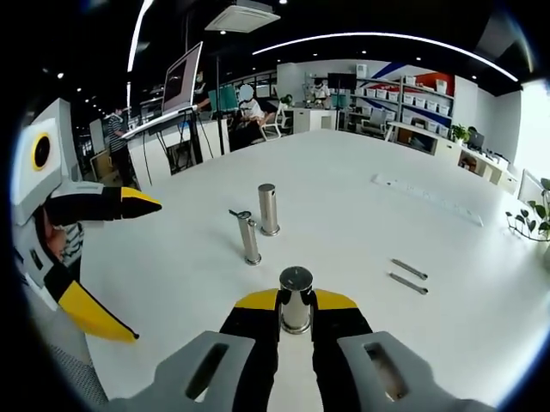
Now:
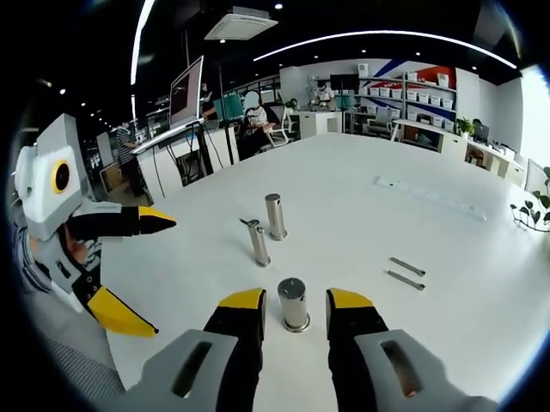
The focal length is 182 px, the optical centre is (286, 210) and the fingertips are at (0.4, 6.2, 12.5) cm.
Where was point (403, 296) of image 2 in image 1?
[406, 301]
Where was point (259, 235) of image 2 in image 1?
[250, 229]
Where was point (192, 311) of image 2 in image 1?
[176, 313]
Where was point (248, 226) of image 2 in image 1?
[239, 218]
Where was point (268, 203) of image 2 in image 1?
[261, 194]
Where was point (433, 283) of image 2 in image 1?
[435, 287]
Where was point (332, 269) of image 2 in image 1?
[328, 267]
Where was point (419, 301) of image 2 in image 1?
[422, 306]
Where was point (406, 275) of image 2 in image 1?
[409, 279]
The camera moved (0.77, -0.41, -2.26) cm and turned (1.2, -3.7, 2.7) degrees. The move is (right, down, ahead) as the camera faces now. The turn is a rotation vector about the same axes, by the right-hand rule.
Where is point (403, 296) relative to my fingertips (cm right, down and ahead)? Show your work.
In image 1: (406, 301)
Lens distortion: too large to triangulate
Depth ≈ 15.1 cm
Right of the camera ≈ 12.8 cm
Down from the camera ≈ 9.4 cm
Offset = (right, down, depth) - fingertips = (12.8, 9.4, 15.1) - (0.4, 6.2, 12.5) = (12.4, 3.2, 2.6) cm
Between the fingers? no
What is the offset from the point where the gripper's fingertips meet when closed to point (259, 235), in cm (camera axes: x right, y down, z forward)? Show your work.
In image 1: (250, 229)
Lens distortion: small
Corrected for the turn = (250, 229) rotated by (-1.2, 3.7, -2.7) degrees = (263, 234)
Disparity in x = 263 - 259 = 4 px, too small to triangulate
Depth ≈ 18.9 cm
Right of the camera = (x - centre x) × depth / focal length = (259 - 286) × 18.9 / 182 = -2.8 cm
Down from the camera = (y - centre y) × depth / focal length = (235 - 210) × 18.9 / 182 = 2.6 cm
Offset = (right, down, depth) - fingertips = (-2.8, 2.6, 18.9) - (0.4, 6.2, 12.5) = (-3.2, -3.6, 6.4) cm
Between the fingers? no
